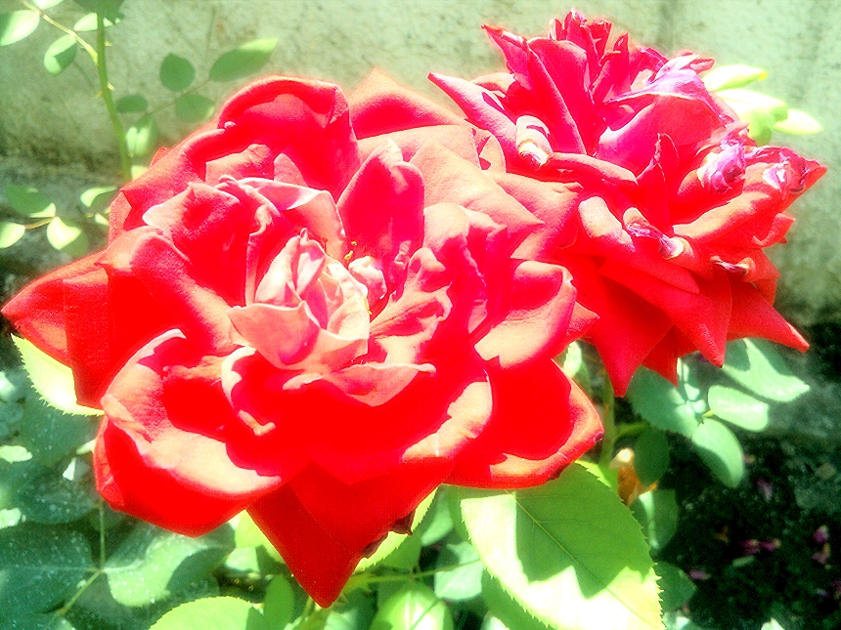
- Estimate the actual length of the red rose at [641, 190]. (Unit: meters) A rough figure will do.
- approximately 0.08m
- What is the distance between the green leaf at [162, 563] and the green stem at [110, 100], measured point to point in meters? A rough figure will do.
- approximately 0.13m
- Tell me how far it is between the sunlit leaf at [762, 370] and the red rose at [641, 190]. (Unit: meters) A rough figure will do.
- approximately 0.12m
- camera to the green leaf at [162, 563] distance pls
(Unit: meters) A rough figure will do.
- approximately 0.27m
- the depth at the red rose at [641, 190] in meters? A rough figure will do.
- approximately 0.22m
